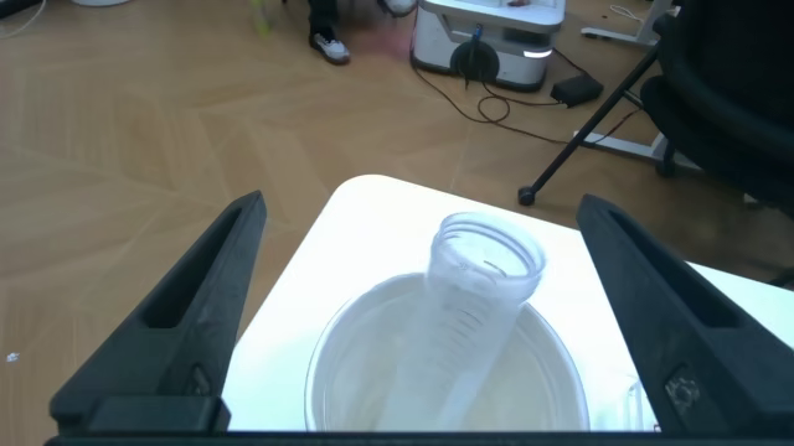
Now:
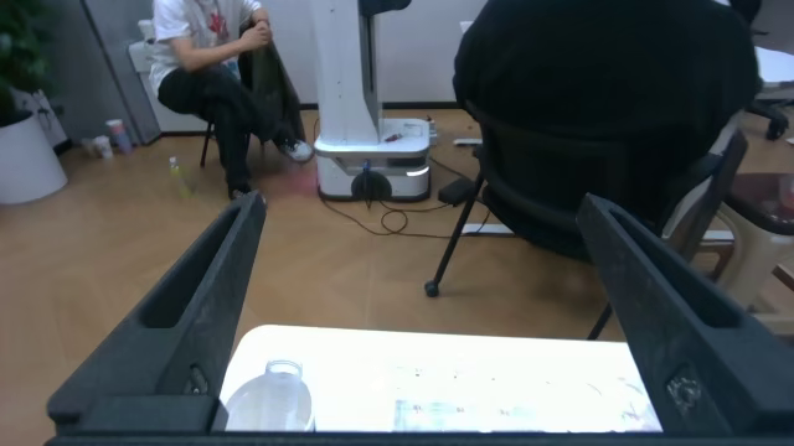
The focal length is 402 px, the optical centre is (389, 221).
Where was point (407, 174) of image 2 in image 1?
[524, 53]
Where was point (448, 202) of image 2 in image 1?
[562, 101]
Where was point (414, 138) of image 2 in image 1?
[546, 8]
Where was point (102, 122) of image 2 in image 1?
out of view
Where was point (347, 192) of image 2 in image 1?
[445, 63]
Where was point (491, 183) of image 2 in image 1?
[671, 73]
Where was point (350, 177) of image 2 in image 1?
[453, 44]
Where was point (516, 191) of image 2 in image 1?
[712, 88]
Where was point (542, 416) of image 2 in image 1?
out of view
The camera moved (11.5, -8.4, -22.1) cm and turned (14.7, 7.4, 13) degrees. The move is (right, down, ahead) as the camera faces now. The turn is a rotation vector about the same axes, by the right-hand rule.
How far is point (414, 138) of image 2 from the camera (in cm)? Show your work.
In image 1: (546, 8)
Lens distortion: small
Corrected for the turn = (546, 8) rotated by (-14.7, -7.4, -13) degrees = (443, 111)
Disparity in x = 443 − 414 = 29 px
Pixels from centre = 443 − 389 = 54 px
Depth = (focal length × move right − pixels from centre × move ahead) ÷ disparity = (402 × 11.5 − 54 × (-22.1)) ÷ 29 = (4623 − (-1193.4)) ÷ 29 = 5816.4 ÷ 29 = 200.6 cm
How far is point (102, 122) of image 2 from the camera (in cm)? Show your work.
In image 1: out of view, so can't triangulate
Estimated depth ≈ 262.9 cm
